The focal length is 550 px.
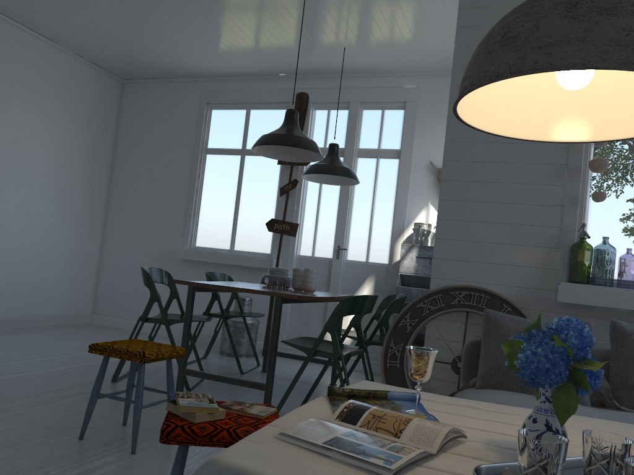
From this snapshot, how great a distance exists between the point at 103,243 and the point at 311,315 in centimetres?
345

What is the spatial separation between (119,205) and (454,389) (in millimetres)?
5928

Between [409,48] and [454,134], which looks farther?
[409,48]

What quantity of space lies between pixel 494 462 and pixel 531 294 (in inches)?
110

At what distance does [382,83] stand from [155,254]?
3911mm

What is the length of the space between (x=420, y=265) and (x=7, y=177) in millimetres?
4996

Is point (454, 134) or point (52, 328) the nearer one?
point (454, 134)

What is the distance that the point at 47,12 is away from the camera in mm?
6159

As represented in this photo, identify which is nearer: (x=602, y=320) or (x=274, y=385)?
(x=602, y=320)

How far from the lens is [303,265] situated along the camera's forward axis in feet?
23.1

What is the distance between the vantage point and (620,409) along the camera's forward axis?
121 inches

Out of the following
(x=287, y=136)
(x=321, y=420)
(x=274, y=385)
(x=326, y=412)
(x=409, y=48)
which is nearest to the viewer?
(x=321, y=420)

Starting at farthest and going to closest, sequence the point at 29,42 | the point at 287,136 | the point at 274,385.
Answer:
1. the point at 29,42
2. the point at 274,385
3. the point at 287,136

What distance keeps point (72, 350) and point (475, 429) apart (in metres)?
5.26

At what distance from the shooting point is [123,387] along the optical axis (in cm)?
448

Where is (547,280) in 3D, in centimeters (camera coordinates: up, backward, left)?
(-23, -383, -160)

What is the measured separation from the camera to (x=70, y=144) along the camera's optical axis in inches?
294

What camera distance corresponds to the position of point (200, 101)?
7.74 m

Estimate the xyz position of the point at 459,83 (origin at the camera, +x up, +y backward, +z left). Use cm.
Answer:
(124, -415, -107)

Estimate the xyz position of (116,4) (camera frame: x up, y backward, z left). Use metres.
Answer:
(2.55, -5.75, 2.10)

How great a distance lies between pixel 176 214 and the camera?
775 cm

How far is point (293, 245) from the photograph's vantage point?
23.2 feet

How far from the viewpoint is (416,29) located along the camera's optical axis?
5586mm
